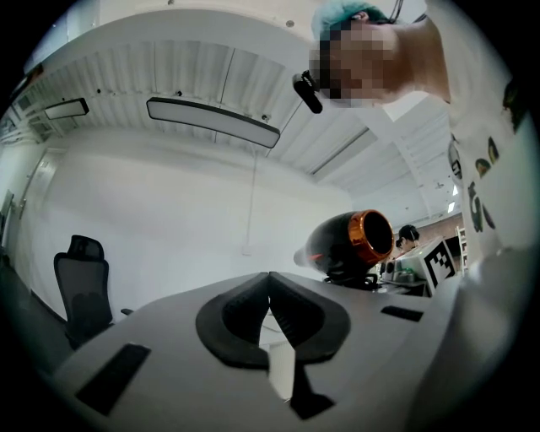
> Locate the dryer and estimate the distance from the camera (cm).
column 346, row 240, 14 centimeters
